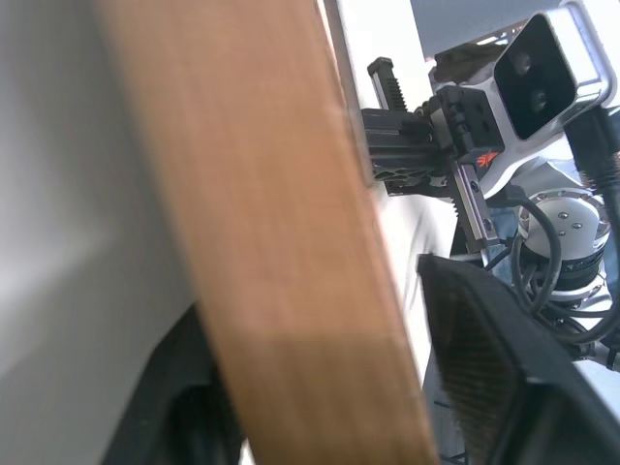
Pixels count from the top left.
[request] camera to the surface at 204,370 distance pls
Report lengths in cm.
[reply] I'd say 6.1 centimetres.
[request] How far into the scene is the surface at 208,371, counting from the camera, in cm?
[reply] 6.1 centimetres from the camera.
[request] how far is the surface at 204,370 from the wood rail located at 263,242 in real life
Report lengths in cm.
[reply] I get 2.3 centimetres.
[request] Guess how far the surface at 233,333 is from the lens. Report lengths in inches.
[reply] 2.3 inches.
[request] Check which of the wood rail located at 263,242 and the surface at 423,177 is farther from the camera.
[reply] The surface at 423,177.
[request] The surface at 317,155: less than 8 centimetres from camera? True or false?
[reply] true
